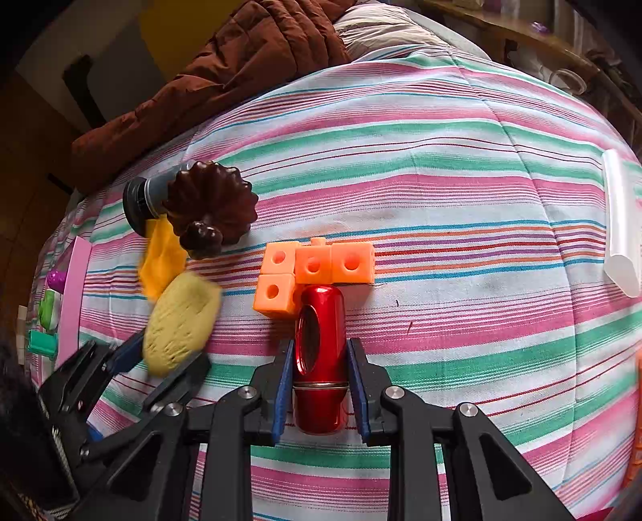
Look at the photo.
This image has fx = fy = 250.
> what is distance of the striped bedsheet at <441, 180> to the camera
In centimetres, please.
approx. 14.0 cm
